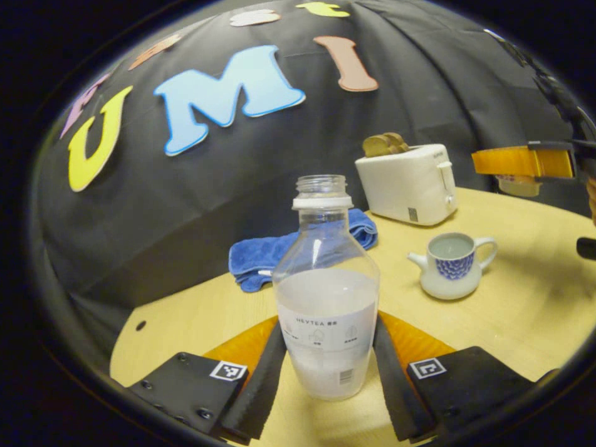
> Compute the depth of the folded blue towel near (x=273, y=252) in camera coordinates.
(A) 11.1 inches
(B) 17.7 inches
B
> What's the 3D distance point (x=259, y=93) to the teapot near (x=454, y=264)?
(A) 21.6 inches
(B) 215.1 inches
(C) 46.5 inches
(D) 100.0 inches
A
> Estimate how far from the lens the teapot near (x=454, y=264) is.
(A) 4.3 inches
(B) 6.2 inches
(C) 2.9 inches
B
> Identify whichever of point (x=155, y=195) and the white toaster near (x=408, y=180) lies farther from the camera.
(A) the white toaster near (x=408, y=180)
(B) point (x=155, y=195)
B
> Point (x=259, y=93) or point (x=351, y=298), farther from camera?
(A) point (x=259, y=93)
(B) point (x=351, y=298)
A
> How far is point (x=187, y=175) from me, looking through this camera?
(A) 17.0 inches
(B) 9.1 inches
A
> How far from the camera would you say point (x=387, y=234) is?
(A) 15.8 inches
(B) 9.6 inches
A
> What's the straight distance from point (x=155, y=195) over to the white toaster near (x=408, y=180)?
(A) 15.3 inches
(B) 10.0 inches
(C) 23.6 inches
C
